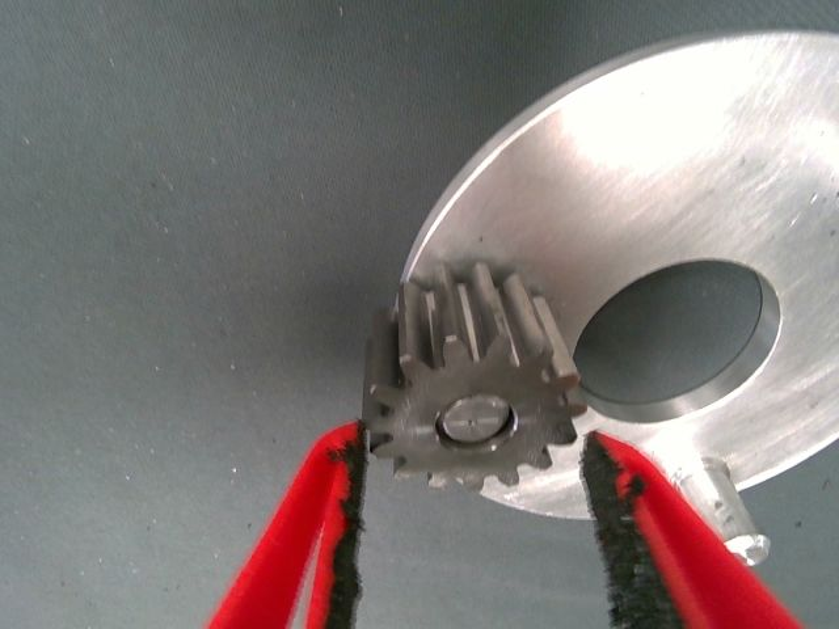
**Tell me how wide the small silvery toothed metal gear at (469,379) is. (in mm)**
I'd say 36 mm.

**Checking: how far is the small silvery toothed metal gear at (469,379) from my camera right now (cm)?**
The camera is 8.6 cm from the small silvery toothed metal gear at (469,379).

